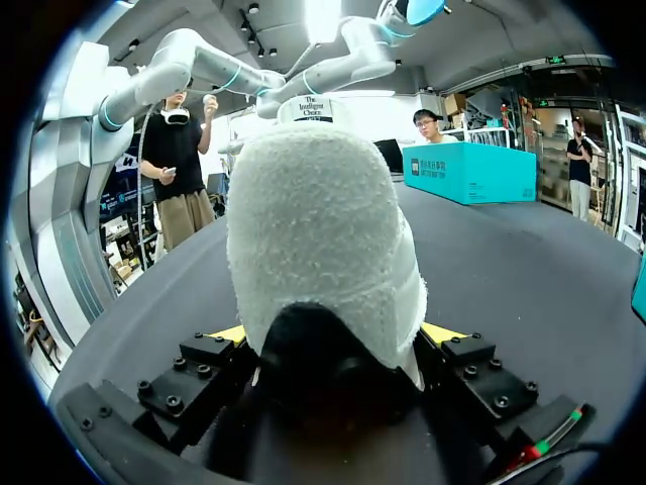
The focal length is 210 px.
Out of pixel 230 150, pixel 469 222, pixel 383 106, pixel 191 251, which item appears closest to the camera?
pixel 469 222

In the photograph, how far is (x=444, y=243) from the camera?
0.243 metres

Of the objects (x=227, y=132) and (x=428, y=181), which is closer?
(x=428, y=181)

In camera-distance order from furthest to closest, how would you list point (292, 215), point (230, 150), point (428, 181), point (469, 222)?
point (230, 150) > point (428, 181) > point (469, 222) > point (292, 215)

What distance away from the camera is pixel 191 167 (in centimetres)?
96.8

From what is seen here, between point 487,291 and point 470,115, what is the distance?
13.886 ft

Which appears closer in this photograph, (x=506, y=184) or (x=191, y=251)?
(x=191, y=251)

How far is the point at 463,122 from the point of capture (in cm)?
305.4

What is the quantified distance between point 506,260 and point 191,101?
6.189m

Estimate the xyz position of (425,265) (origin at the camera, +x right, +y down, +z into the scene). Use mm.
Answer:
(88, 17, 203)

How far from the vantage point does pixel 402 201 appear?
47.7 centimetres

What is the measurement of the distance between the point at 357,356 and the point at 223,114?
18.298ft

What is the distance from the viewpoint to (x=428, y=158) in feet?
1.686

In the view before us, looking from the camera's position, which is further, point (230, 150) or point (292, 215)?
point (230, 150)

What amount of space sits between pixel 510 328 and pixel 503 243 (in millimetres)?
165

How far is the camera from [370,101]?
3908mm

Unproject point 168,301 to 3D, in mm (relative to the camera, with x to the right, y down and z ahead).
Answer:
(-198, 61, 181)

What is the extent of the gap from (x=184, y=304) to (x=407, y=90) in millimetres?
5560

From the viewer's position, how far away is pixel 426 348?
8.1 centimetres

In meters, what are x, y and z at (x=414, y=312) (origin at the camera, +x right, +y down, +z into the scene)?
(0.029, 0.025, 0.077)

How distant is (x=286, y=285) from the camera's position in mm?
60

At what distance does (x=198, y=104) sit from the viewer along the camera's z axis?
342.9 centimetres
